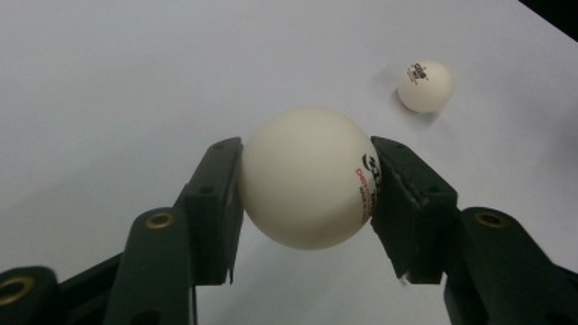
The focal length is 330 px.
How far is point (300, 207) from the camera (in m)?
0.07
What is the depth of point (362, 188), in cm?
7.1
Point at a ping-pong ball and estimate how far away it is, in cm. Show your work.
Location: (425, 85)
Opposite edges: (411, 109), (441, 64)
Span in the image = sqrt((441 - 411)**2 + (109 - 64)**2) = 54 px
True span ~ 3.9 cm
Depth = focal length * true span / span in the image = 330 * 3.9 / 54 = 23.8 cm
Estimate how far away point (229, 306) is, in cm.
16.1
